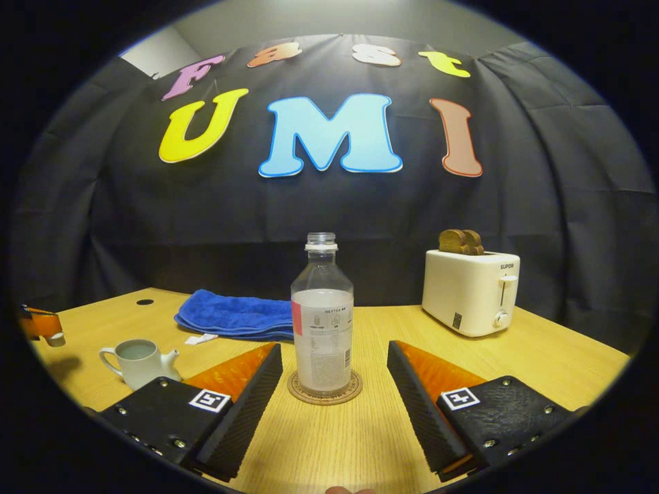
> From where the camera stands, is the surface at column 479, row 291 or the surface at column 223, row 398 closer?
surface at column 223, row 398
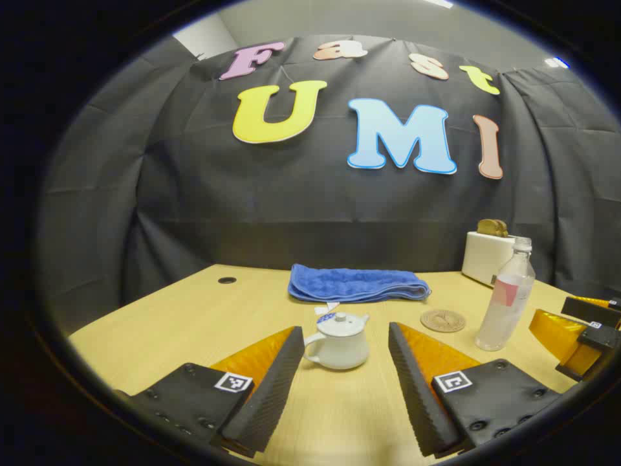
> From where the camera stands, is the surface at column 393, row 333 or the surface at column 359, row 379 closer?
surface at column 393, row 333
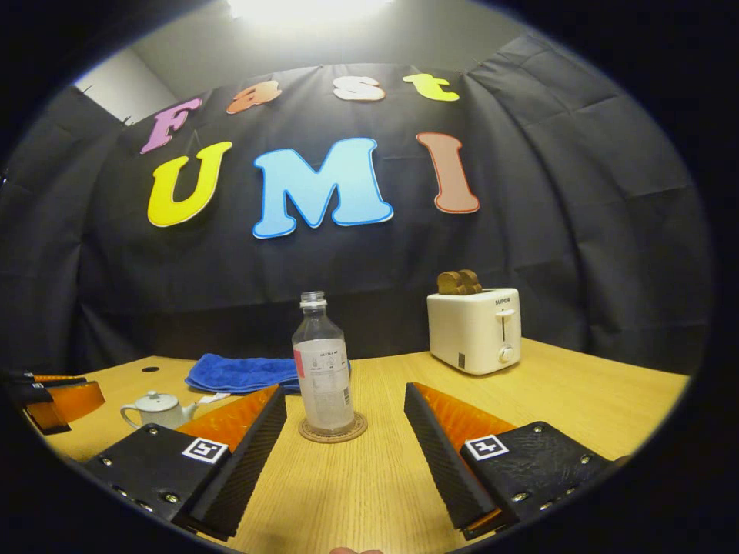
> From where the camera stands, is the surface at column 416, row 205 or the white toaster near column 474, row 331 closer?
white toaster near column 474, row 331
